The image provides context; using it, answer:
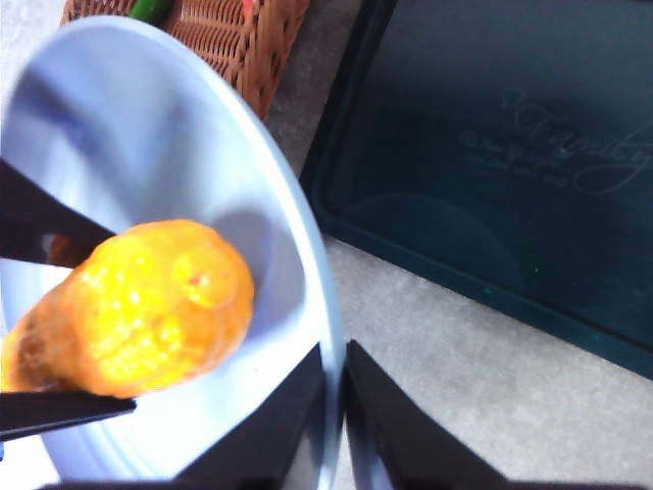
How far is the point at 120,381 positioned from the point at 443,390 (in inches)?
6.42

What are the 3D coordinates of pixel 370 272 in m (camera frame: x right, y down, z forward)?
(0.021, 0.016, 0.263)

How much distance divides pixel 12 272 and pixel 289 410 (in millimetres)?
164

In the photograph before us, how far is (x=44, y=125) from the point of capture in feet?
0.543

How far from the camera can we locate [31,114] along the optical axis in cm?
16.3

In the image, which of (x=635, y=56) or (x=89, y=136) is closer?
(x=89, y=136)

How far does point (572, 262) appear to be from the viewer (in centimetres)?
21.0

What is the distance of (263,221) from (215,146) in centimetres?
2.7

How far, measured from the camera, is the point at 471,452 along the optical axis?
2.80 inches

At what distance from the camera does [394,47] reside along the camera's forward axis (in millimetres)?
269

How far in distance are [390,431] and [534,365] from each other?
0.165 metres

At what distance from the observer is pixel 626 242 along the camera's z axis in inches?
7.87

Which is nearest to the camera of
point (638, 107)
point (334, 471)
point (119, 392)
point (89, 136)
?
point (334, 471)

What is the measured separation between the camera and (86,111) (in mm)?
159

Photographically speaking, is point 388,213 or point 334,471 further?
point 388,213

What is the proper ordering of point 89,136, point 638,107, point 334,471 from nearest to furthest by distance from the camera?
point 334,471 < point 89,136 < point 638,107

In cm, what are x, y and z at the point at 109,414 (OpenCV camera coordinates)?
(-6.7, 5.1, 13.9)

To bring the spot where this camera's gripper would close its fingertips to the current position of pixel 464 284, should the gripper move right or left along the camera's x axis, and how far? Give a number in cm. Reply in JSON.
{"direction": "right", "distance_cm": 6.5}

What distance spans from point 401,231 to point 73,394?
0.173 m

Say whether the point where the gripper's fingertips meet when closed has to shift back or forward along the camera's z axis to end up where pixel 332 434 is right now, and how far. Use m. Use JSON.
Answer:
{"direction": "back", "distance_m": 0.020}

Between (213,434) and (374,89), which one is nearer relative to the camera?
(213,434)

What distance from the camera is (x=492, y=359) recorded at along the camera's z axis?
0.225m

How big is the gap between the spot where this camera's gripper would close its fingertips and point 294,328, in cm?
1.4

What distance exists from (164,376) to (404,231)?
161 millimetres

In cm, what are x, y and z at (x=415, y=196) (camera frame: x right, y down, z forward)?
(4.5, -2.6, 25.2)

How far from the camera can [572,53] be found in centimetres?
21.8

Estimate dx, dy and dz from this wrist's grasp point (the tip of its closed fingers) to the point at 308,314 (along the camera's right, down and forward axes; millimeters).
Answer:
(-8, -10, 0)
